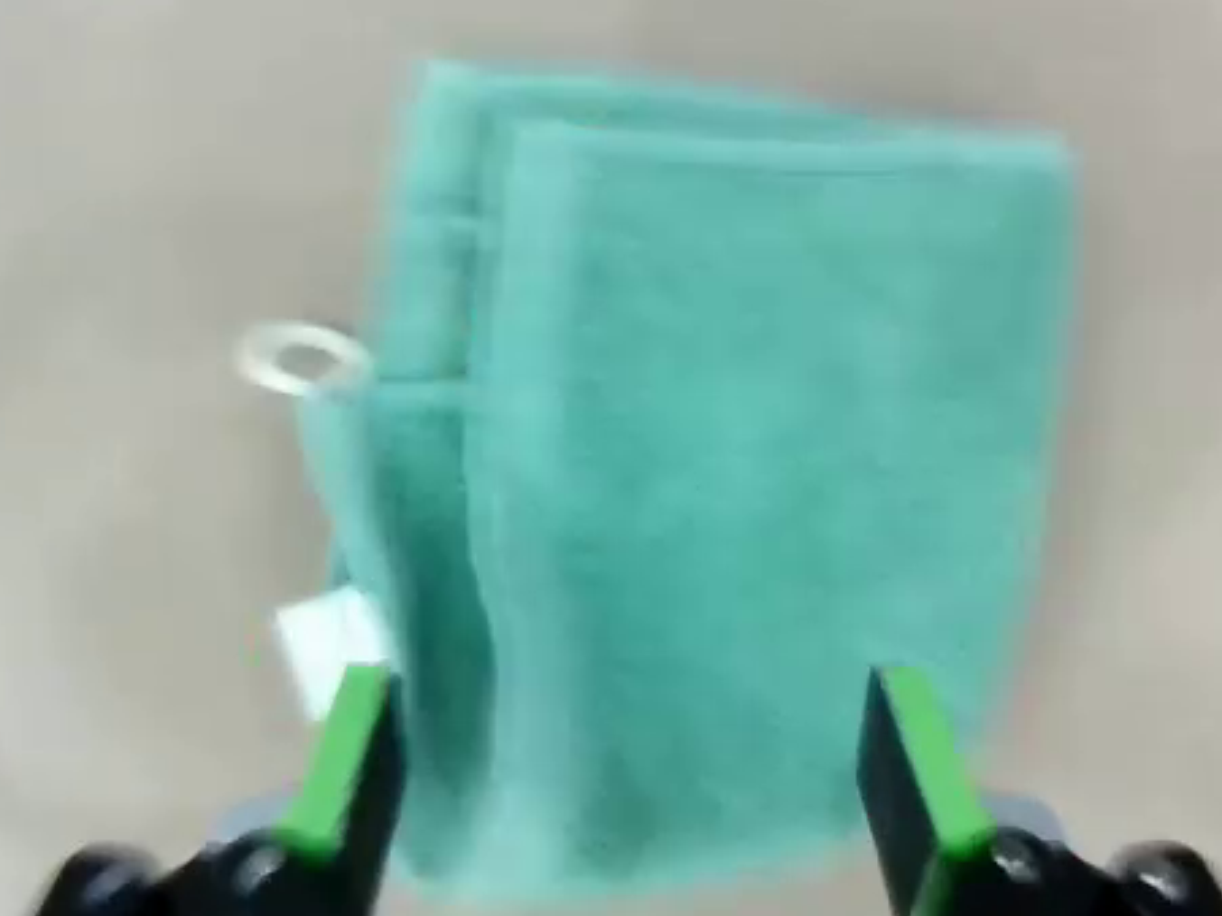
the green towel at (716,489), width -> 0.201 metres.
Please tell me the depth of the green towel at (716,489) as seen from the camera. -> 0.251 metres.
